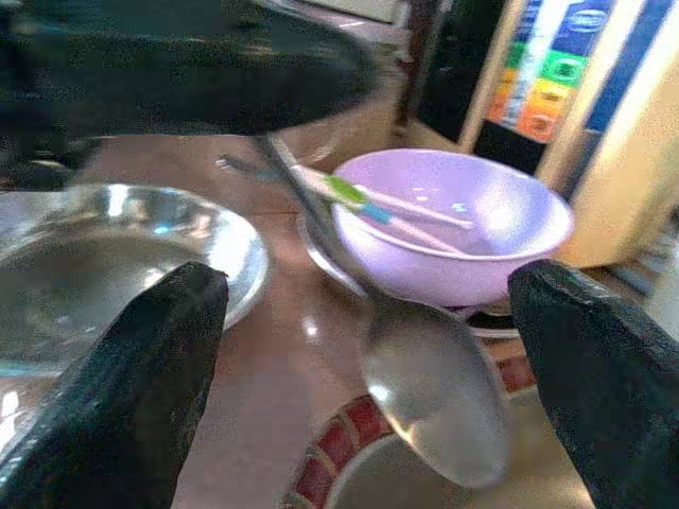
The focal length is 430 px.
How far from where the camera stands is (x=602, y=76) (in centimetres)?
26.9

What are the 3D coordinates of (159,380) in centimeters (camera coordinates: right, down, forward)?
(-2.7, 1.9, 6.2)

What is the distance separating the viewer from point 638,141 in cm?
26.9

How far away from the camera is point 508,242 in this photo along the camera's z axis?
28.2 cm

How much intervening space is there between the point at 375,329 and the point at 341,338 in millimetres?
97

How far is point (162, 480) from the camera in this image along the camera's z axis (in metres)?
0.064

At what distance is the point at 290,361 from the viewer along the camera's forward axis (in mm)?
216

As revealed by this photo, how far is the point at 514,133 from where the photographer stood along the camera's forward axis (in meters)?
0.328

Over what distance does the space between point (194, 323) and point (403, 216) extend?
0.224 m

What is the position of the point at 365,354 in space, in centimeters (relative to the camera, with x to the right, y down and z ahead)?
(0.8, 3.5, 14.2)

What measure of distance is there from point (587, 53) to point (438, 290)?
0.631ft

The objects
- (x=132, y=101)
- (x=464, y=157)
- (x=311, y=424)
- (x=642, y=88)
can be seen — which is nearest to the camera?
(x=132, y=101)

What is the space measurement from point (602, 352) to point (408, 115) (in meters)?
0.419

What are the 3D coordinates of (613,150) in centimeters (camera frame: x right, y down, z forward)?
(17.5, -6.4, 27.0)

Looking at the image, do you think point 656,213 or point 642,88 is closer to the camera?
point 642,88

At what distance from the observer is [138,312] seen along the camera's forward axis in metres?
0.069

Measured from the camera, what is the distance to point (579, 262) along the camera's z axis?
32.4 cm

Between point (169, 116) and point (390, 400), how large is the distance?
10.1 centimetres

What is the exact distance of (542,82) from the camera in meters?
0.305

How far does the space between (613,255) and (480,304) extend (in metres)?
0.168

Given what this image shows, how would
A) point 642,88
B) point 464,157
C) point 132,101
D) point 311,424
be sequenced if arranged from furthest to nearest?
point 464,157, point 642,88, point 311,424, point 132,101

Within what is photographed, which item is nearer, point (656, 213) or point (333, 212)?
point (333, 212)

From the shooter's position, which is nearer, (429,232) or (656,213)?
(429,232)
